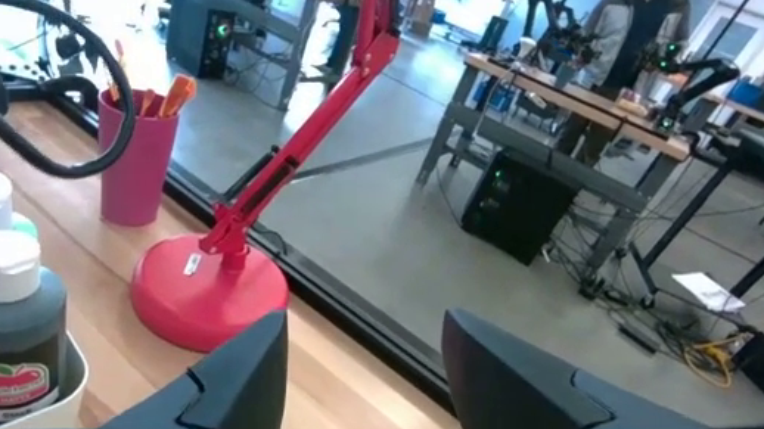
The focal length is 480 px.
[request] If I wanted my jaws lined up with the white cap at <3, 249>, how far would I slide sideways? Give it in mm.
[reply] 155 to the left
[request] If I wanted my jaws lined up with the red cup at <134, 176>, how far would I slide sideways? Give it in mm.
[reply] 211 to the left
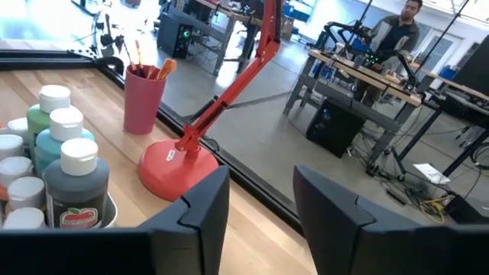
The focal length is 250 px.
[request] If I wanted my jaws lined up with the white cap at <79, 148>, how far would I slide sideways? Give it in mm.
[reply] 151 to the left
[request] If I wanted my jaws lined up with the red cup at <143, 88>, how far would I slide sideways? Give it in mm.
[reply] 199 to the left
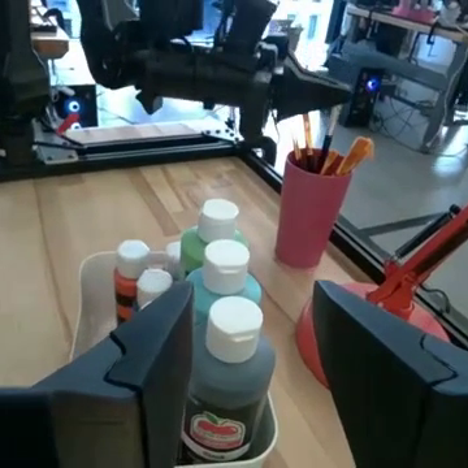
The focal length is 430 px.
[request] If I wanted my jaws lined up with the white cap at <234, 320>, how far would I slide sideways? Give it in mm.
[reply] 5 to the left
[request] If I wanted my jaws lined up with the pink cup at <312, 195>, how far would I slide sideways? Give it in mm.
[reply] 87 to the right
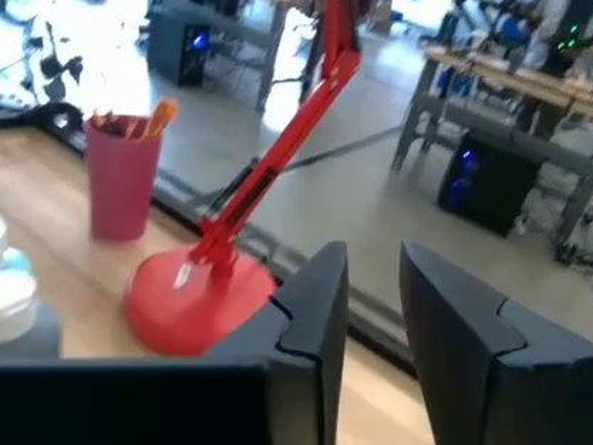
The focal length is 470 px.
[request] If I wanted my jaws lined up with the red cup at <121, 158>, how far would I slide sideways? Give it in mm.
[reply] 233 to the left
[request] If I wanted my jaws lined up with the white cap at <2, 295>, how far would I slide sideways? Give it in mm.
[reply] 165 to the left
